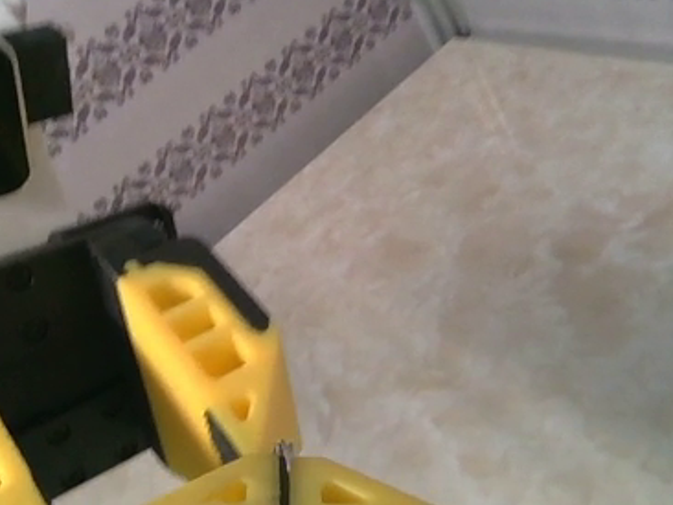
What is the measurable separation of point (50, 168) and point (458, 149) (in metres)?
0.540

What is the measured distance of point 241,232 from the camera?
76.3cm

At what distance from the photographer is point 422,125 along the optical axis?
2.428ft

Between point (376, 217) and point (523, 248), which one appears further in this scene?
point (376, 217)

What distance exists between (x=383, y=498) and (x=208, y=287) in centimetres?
10.0

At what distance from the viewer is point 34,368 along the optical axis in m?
0.183

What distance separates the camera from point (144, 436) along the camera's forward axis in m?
0.205

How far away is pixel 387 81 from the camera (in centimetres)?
86.9

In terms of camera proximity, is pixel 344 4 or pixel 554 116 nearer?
pixel 554 116

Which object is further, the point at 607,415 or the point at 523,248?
the point at 523,248

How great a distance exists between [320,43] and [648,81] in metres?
0.355

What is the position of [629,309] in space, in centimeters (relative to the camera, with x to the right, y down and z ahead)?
(18.3, 3.5, 46.7)

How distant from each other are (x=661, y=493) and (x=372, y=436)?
17.9 cm

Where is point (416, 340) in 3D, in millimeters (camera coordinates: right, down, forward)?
(57, 64, 535)

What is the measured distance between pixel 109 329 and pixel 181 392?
4.9 centimetres

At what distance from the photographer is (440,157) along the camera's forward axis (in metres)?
0.685

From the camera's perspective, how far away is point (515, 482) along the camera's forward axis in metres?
0.422

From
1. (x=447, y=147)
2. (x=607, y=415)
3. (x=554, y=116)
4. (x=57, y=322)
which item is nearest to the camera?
(x=57, y=322)

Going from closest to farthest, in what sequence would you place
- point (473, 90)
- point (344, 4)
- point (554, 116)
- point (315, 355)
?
point (315, 355) → point (554, 116) → point (473, 90) → point (344, 4)

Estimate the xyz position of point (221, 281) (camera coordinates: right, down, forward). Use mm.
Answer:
(-28, 7, 174)

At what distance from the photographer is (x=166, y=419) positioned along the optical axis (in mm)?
175

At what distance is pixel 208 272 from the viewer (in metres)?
0.176

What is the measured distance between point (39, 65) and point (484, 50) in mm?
695
